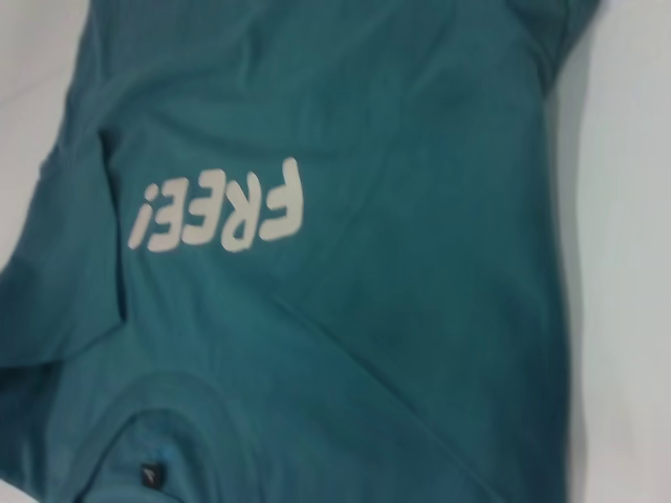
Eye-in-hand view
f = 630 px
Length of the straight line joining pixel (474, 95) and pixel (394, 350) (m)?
about 0.13 m
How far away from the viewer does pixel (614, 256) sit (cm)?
about 25 cm
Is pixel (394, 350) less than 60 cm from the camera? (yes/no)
yes
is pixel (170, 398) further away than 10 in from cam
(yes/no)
yes
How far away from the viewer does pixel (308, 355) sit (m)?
about 0.34 m
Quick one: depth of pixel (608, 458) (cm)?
about 23 cm
